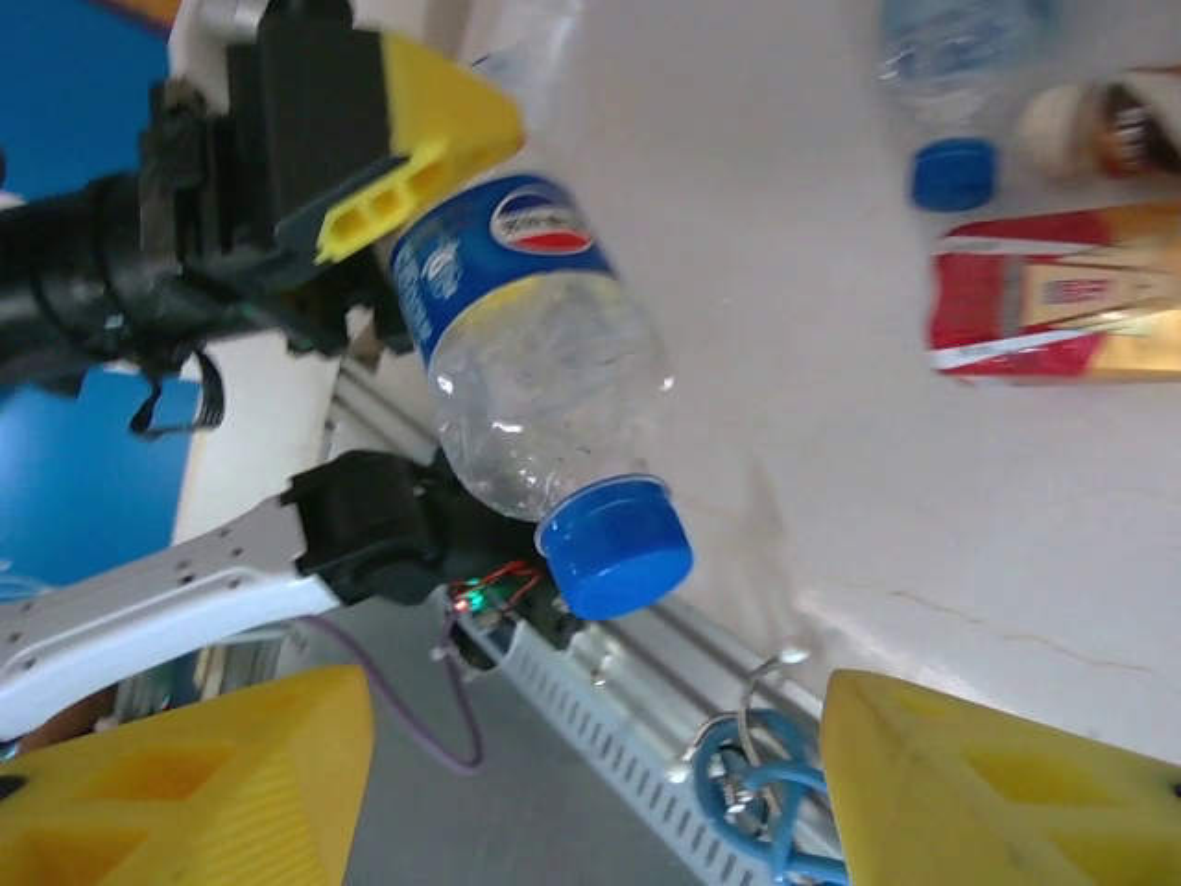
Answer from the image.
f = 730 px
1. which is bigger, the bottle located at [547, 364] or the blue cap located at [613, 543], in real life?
the bottle
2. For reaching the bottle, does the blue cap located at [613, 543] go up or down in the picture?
up
